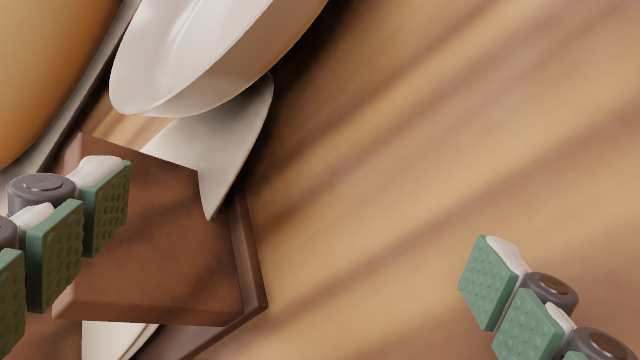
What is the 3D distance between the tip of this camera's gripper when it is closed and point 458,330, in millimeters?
81

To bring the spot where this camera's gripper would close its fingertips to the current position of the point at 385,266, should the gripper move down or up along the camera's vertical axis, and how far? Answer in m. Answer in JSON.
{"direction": "down", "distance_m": 0.025}

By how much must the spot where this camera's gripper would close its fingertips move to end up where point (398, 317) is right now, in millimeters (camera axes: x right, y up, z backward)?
(40, -45, -49)

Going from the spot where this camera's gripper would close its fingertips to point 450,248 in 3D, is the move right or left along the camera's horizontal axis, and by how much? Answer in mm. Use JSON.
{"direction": "right", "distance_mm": 61}

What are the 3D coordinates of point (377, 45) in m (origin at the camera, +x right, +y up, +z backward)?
(0.033, 0.077, -0.253)

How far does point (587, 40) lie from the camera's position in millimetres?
175

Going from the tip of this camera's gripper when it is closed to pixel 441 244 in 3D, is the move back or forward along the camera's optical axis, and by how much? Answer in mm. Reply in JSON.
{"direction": "forward", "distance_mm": 44}

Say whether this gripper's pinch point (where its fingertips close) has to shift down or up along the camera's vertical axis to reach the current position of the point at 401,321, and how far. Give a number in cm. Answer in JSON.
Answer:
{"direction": "down", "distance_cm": 4.7}

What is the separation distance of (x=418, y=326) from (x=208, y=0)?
323 millimetres

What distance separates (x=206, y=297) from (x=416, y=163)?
0.132 meters

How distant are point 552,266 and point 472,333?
40 millimetres

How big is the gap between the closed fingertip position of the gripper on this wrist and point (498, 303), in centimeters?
6.5

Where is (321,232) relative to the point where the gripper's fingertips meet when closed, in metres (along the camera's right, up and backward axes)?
(0.006, -0.013, -0.094)

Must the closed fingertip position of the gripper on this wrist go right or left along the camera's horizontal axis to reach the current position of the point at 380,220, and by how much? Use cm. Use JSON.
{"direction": "right", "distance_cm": 3.5}

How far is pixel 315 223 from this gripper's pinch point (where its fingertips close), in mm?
100

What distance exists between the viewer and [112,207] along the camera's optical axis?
0.425 ft

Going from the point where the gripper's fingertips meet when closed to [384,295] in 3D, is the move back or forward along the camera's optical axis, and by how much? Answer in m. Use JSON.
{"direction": "forward", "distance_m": 0.056}

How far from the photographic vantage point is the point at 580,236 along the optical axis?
15.8cm

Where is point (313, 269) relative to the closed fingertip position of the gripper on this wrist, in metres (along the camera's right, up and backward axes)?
(0.001, -0.033, -0.091)

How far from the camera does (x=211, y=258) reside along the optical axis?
0.257 m
